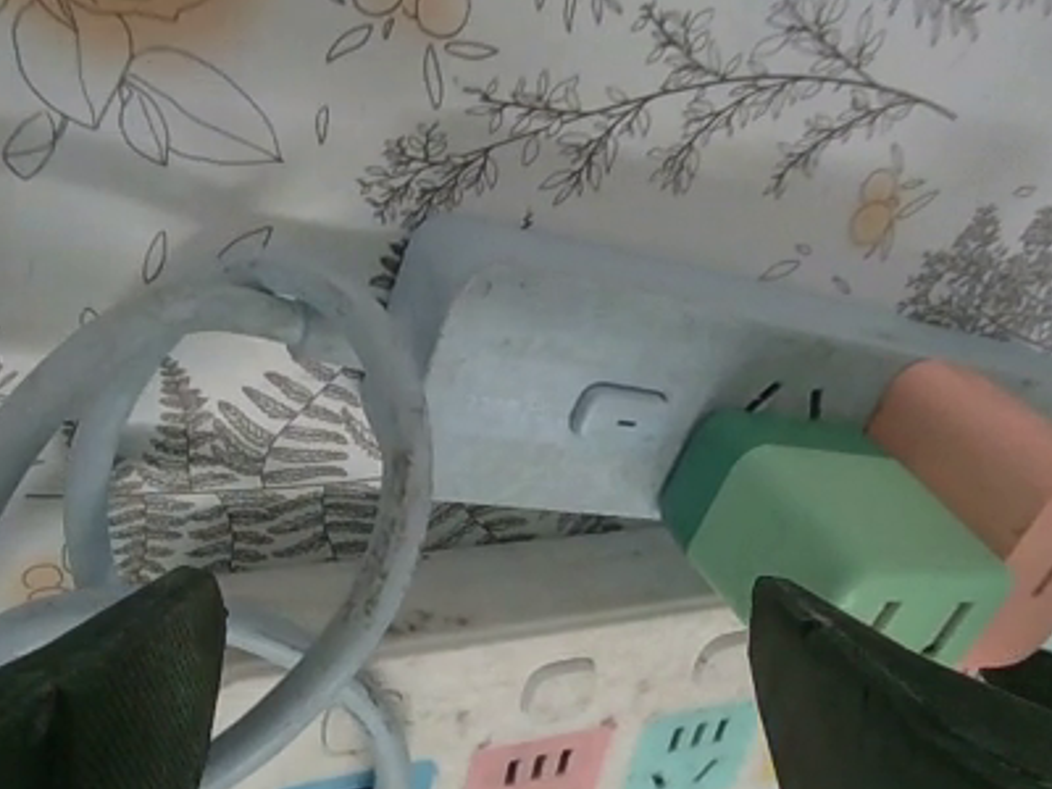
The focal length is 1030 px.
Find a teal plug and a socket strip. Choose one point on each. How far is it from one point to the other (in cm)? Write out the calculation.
Teal plug: at (774, 498), depth ≈ 16.8 cm
Socket strip: at (574, 361), depth ≈ 16.7 cm
Offset in the image plane ≈ 3.9 cm
Depth offset = 16.8 - 16.7 = 0.1 cm
Total distance = sqrt(offset in the image plane^2 + depth offset^2) = sqrt(3.9^2 + 0.1^2) = 3.9 cm
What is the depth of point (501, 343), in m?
0.160
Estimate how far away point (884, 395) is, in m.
0.195
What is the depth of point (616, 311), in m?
0.165
